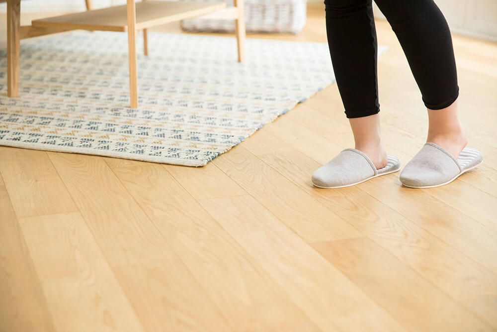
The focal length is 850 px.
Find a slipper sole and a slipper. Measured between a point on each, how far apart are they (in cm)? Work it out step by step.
Slipper sole: at (357, 182), depth ≈ 222.7 cm
Slipper: at (351, 169), depth ≈ 220.9 cm
Gap across the image ≈ 3.8 cm
Depth gap = 222.7 − 220.9 = 1.8 cm
Total distance = √(gap across the image² + depth gap²) = √(3.8² + 1.8²) = 4.2 cm
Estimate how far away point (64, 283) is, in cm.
175.1
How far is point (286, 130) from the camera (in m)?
2.71
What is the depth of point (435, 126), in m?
2.21
